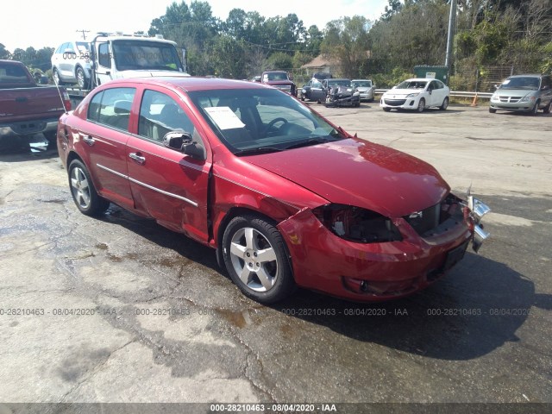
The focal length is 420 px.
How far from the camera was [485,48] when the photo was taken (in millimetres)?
28531

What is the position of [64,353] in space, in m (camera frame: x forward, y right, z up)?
(2.79, -1.40, -0.96)

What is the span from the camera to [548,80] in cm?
1897

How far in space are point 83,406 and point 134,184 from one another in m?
2.33

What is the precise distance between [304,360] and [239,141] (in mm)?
1841

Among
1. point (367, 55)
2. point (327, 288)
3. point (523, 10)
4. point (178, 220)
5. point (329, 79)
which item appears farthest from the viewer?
point (367, 55)

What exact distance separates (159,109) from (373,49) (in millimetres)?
39354

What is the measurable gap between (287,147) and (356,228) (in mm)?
1113

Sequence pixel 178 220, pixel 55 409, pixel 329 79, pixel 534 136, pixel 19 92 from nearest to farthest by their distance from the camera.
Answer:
1. pixel 55 409
2. pixel 178 220
3. pixel 19 92
4. pixel 534 136
5. pixel 329 79

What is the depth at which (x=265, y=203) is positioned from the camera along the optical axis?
9.96 ft

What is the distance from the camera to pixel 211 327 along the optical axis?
3.03 meters

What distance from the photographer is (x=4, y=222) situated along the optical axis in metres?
5.16

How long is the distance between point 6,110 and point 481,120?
52.5 ft

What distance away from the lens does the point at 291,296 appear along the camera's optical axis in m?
3.45

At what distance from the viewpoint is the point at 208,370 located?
260 cm

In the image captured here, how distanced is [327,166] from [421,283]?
3.63 feet

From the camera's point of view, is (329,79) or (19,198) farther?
(329,79)

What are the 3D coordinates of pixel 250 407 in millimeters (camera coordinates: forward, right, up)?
(2330, -140, -1106)

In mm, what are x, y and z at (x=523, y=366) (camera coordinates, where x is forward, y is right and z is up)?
(2623, 1535, -988)

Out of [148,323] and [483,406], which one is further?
[148,323]

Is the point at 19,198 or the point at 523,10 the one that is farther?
the point at 523,10

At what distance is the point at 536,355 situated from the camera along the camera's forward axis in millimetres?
2715

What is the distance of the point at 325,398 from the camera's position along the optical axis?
2.38 metres
